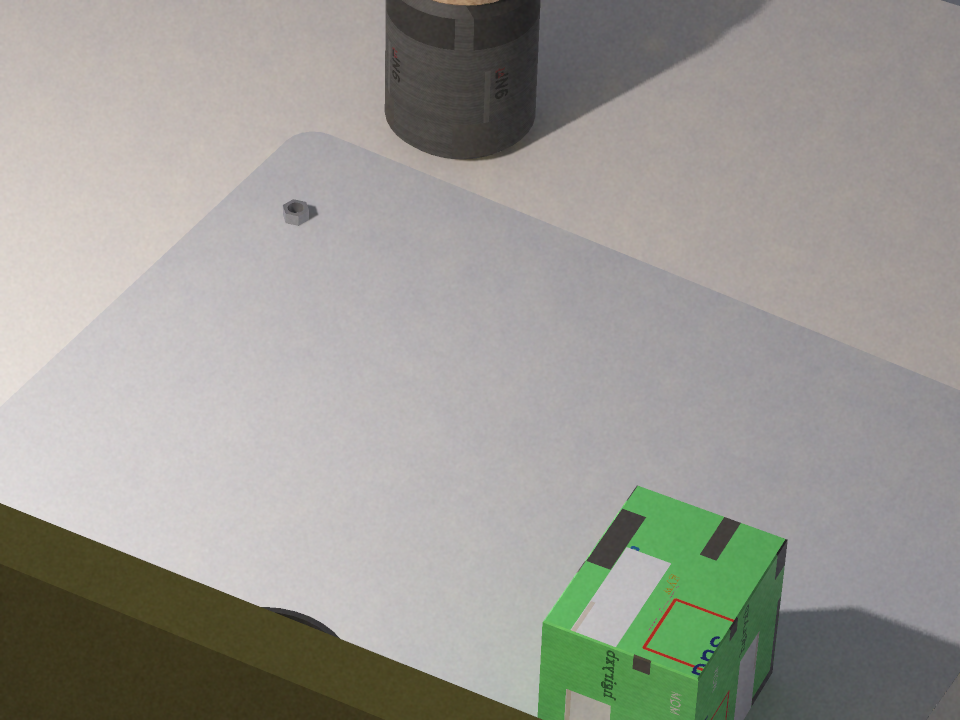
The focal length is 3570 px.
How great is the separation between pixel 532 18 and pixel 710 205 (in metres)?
0.140

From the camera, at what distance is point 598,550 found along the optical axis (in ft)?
5.256

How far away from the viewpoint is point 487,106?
192.5cm

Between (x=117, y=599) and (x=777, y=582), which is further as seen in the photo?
(x=777, y=582)

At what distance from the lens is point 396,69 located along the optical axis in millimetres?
1929

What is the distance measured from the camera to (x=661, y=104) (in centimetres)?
199.4

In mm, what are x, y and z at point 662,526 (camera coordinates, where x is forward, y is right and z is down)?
(1614, 83, 75)

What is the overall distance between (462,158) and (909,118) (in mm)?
254

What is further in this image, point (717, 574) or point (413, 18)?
point (413, 18)

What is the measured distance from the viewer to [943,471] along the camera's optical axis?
1.776m

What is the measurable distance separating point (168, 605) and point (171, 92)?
1.052 m

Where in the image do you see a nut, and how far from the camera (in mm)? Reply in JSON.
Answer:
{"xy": [293, 216], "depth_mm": 1902}

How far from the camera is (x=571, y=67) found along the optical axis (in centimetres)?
201.8

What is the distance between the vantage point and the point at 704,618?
5.157 ft

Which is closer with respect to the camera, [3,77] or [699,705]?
[699,705]

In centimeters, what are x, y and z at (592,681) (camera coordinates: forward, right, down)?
(157.7, 5.0, 14.2)

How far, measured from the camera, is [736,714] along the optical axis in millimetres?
1630

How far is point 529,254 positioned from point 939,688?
362mm
